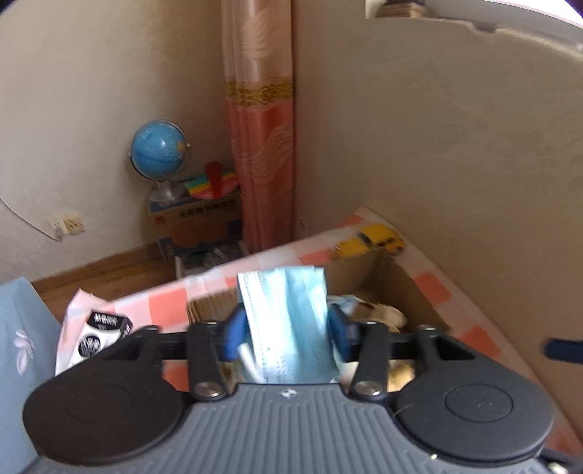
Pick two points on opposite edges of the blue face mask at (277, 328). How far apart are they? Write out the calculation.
Real span: about 3.7 cm
Endpoints: (250, 333), (327, 321)
Apparent span = sqrt((327 - 250)^2 + (333 - 321)^2) = 78 px
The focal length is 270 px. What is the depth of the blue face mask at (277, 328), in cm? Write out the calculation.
Distance = focal length * real span / apparent span = 270 * 3.7 / 78 = 12.8 cm
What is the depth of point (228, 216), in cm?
95.8
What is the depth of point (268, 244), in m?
0.892
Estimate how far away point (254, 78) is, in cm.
56.1
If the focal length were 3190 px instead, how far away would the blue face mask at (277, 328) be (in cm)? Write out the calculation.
Distance = focal length * real span / apparent span = 3190 * 3.7 / 78 = 151.3 cm
